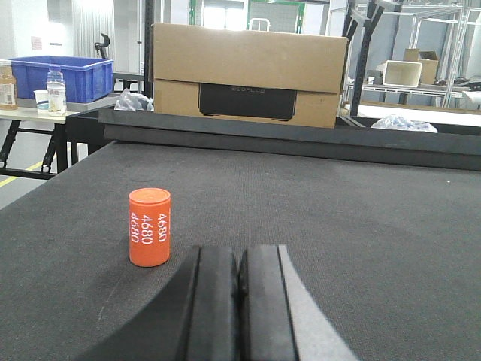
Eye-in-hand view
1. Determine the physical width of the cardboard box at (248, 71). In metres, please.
Roughly 0.210 m
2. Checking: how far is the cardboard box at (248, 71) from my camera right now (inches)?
Roughly 34.9 in
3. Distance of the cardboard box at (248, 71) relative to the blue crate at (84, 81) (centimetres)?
Roughly 87.8 cm
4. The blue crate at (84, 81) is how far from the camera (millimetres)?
Roughly 1489 mm
